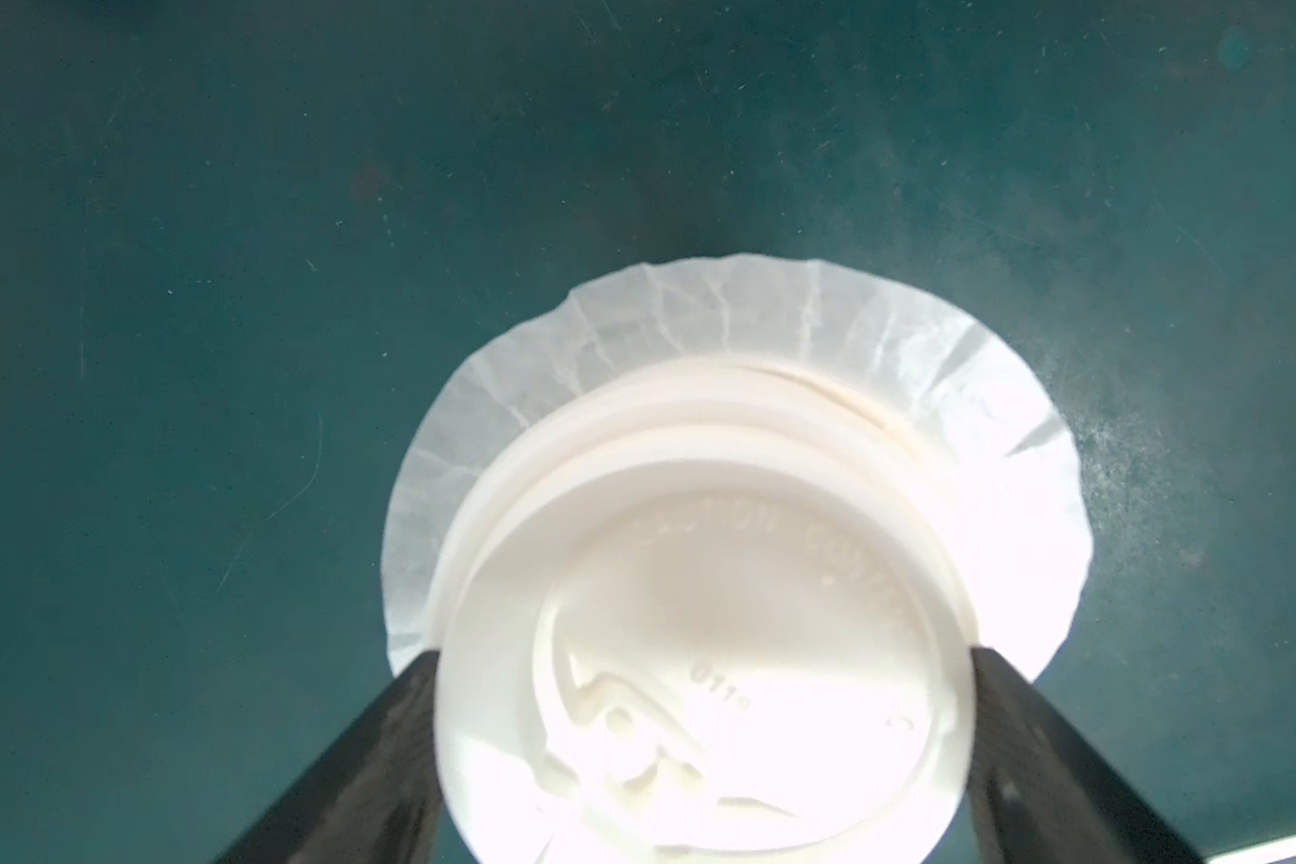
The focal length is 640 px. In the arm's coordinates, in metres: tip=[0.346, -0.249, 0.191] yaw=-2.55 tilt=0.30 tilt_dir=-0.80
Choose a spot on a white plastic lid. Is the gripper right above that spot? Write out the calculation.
White plastic lid: pixel (703, 626)
Spot straight below the gripper: (707, 675)
Offset right in the image ≈ 0.000 m
Offset up in the image ≈ 0.007 m
Image right, in the arm's axes = (cos(yaw), sin(yaw)) = (cos(-2.55), sin(-2.55)) = (-0.830, -0.558)
Image up, in the arm's axes = (-sin(yaw), cos(yaw)) = (0.558, -0.830)
Move = offset right · image right + offset up · image up = 0.000 · (-0.830, -0.558) + 0.007 · (0.558, -0.830) = (0.004, -0.006) m
Goal = tip + move = (0.346, -0.249) + (0.004, -0.006) = (0.350, -0.255) m
Length of the move = √(0.004² + (-0.006)²) = 0.007 m
Lined up (within 0.02 m)? 0.007 < 0.02, so yes
